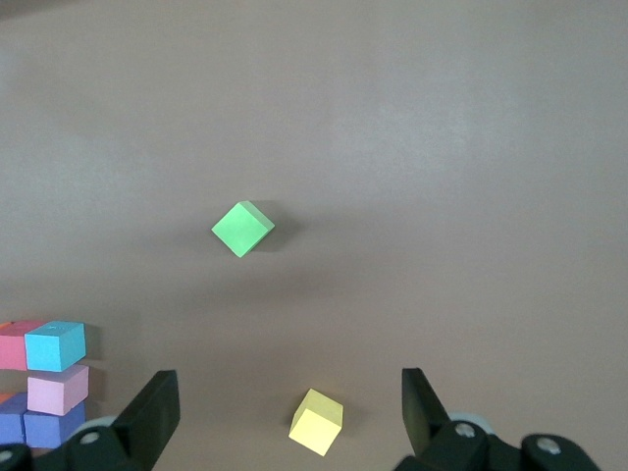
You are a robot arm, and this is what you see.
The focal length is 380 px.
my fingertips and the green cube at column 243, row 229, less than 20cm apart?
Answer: Nope
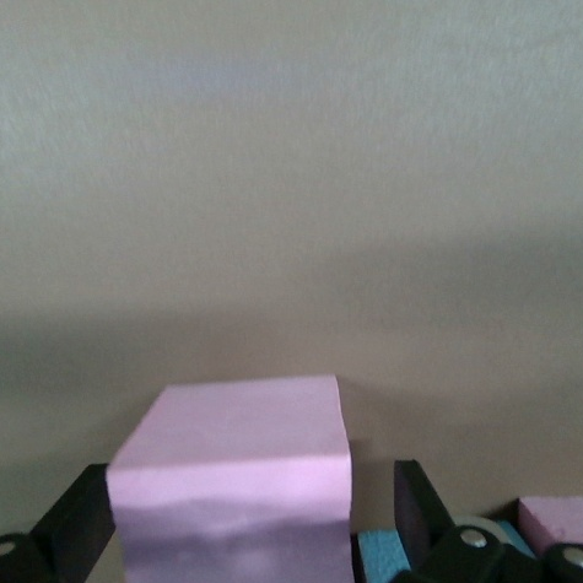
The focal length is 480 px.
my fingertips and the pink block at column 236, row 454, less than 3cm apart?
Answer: Nope
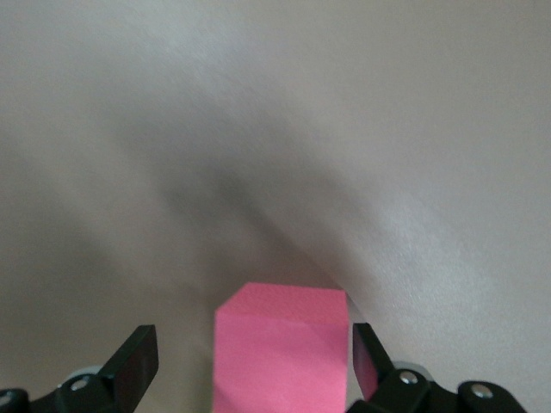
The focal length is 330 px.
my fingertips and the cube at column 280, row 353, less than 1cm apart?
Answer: Nope
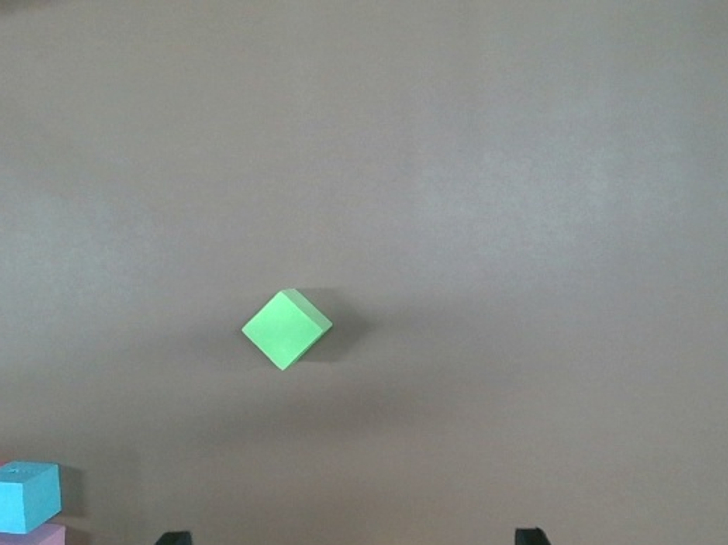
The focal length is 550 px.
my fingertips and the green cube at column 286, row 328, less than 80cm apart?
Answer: Yep
